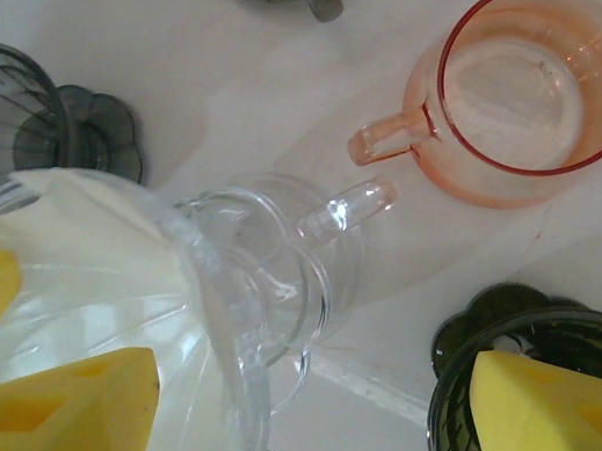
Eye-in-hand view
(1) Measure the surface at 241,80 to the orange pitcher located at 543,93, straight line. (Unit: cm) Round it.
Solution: 17 centimetres.
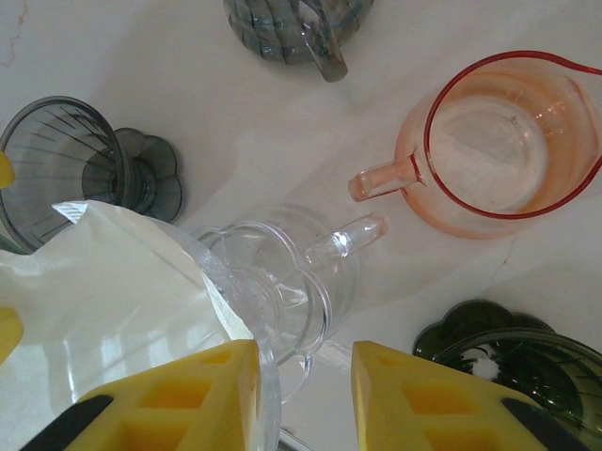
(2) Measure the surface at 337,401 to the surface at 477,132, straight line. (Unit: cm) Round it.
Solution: 22 centimetres.
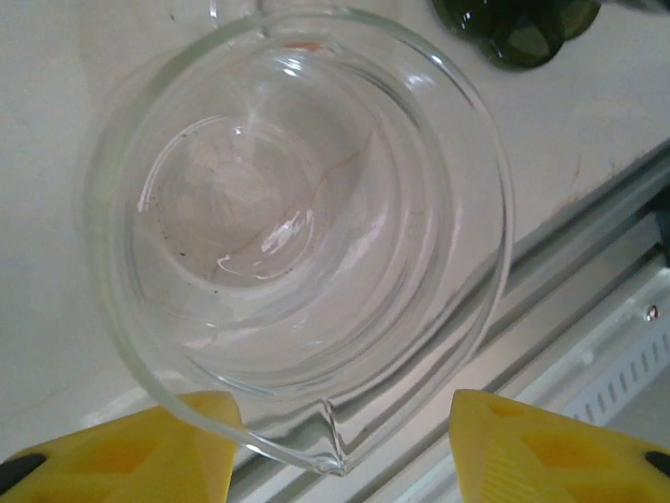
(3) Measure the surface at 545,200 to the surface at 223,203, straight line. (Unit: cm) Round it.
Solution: 16 centimetres.
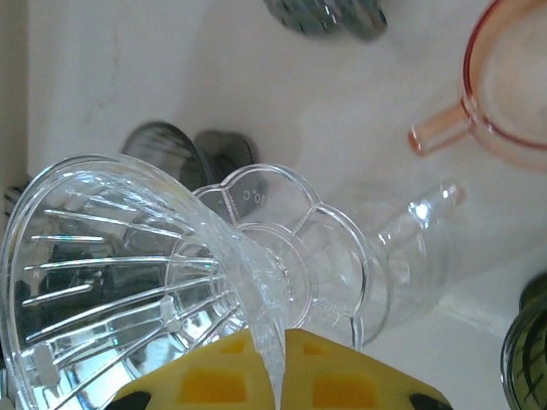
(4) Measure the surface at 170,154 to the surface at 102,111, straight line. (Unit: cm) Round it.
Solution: 18 centimetres.
